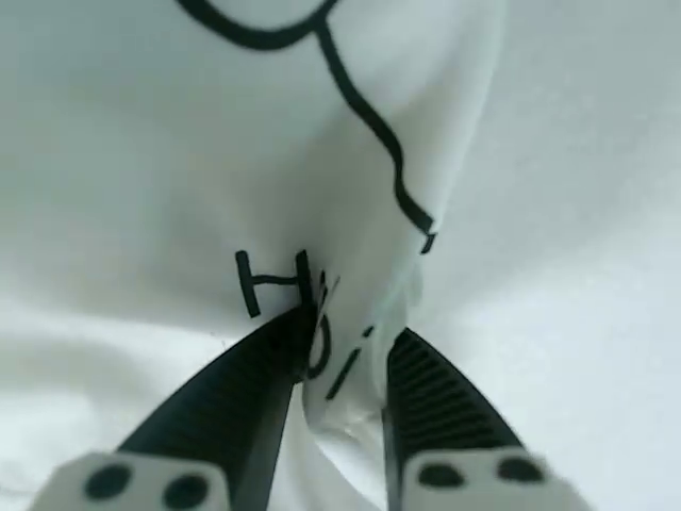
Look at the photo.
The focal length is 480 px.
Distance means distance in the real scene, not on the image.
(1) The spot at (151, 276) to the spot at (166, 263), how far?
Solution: Around 0.006 meters.
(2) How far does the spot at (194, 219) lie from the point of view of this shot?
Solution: Around 0.125 meters.
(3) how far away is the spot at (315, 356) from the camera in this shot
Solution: Around 0.128 meters.
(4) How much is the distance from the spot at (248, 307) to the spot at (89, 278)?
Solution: Around 0.042 meters.
